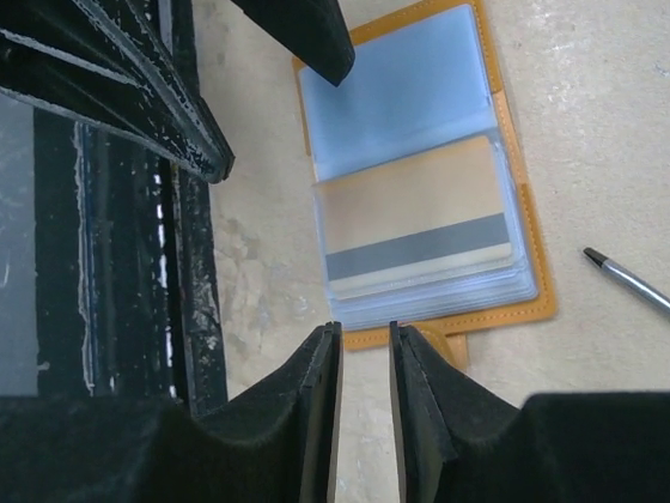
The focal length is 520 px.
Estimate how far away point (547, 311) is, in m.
0.216
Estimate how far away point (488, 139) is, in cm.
22.4
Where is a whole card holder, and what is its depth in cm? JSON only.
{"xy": [414, 110], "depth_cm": 24.3}
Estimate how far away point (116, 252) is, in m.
0.323
